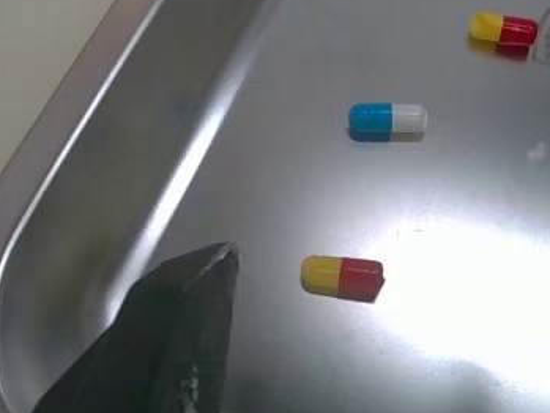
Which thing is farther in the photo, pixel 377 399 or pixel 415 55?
pixel 415 55

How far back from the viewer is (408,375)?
13.4cm

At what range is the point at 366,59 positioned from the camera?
17.1cm

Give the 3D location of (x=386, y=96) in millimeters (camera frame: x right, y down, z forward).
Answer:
(30, -29, 165)

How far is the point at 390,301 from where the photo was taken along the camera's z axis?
142 millimetres

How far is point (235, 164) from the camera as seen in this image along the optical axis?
6.35 inches

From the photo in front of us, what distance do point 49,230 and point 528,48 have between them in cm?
13.1

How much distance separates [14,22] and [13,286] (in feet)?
0.31

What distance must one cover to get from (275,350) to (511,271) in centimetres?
5.8

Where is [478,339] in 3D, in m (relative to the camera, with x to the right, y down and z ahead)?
(0.046, 0.030, 0.135)

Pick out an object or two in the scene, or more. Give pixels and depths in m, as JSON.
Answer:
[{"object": "tray", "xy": [82, 164], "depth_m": 0.143}]

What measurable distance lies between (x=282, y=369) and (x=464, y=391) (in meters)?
0.04

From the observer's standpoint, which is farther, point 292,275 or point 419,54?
point 419,54

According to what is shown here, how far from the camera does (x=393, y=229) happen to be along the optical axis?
0.15 meters

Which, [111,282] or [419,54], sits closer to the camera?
[111,282]

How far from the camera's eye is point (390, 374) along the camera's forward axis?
0.443 ft

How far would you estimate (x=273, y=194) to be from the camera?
157 millimetres

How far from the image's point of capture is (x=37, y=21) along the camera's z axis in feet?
0.62
